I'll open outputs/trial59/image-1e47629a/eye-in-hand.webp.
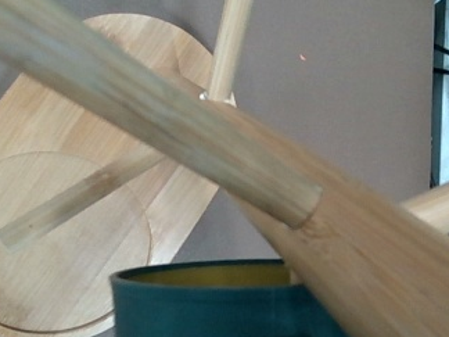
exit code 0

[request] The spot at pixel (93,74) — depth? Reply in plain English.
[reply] Maybe 0.073 m.
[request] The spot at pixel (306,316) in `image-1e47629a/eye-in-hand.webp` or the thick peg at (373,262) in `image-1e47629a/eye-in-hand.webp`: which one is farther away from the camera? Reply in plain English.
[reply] It's the spot at pixel (306,316) in `image-1e47629a/eye-in-hand.webp`.
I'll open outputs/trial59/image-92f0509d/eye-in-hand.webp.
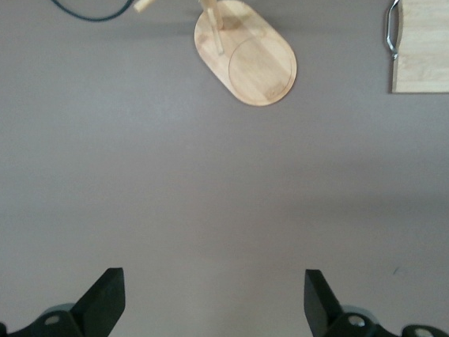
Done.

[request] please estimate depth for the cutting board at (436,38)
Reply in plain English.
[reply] Looks like 0.540 m.
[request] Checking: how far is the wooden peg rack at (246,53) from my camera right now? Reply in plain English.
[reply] 0.579 m or so.
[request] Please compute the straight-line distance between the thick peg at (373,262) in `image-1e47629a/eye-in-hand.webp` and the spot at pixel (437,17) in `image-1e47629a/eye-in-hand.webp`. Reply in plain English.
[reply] It comes to 0.343 m.
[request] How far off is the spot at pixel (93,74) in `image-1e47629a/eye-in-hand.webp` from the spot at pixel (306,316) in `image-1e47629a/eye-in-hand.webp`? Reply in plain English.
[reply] Around 0.067 m, point to point.
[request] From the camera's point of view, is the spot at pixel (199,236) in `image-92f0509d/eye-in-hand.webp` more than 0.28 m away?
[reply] Yes.
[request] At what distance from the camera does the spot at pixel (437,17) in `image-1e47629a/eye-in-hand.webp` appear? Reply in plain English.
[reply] 0.379 m.
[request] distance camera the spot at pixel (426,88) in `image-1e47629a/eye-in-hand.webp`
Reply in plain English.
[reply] That's 0.385 m.
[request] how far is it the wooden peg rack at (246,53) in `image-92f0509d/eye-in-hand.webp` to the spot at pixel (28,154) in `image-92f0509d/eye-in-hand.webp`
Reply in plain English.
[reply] That's roughly 0.498 m.
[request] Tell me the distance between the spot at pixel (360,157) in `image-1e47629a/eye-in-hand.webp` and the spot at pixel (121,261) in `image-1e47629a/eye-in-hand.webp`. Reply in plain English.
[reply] Around 0.182 m, point to point.
